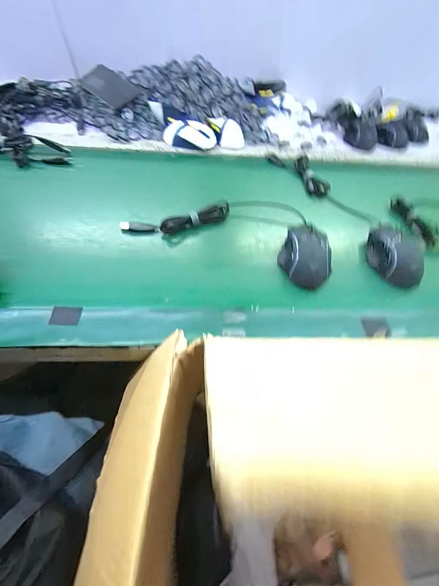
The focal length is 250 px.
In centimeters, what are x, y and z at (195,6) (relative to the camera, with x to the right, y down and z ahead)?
(-6.4, -75.5, 65.6)

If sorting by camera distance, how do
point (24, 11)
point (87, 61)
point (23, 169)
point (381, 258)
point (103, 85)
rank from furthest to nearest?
point (87, 61) → point (24, 11) → point (103, 85) → point (23, 169) → point (381, 258)

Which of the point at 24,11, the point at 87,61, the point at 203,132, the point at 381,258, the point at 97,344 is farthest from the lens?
the point at 87,61

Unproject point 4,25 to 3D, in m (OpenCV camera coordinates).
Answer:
(-0.633, -0.786, 0.730)

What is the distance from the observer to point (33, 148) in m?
0.480

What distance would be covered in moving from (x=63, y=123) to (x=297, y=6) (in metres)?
0.683

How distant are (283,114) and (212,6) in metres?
0.335

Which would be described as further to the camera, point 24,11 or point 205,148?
point 24,11

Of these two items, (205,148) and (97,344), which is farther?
(205,148)

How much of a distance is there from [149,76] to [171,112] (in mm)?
140

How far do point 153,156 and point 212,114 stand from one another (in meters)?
0.181

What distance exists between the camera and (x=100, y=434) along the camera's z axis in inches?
15.64

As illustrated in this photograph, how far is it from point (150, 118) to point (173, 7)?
0.340 m

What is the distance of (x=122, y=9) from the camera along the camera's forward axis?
26.48 inches

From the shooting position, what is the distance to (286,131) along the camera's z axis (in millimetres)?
627

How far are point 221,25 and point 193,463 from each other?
1077mm

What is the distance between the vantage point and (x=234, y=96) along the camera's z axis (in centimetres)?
60.0

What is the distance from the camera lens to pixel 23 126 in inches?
21.69

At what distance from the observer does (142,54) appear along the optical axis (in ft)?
2.774

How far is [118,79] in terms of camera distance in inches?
24.07

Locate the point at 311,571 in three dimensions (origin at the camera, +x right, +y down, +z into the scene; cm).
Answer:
(11.8, 35.7, 31.8)

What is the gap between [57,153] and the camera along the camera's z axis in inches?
19.37

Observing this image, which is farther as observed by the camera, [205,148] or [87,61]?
[87,61]
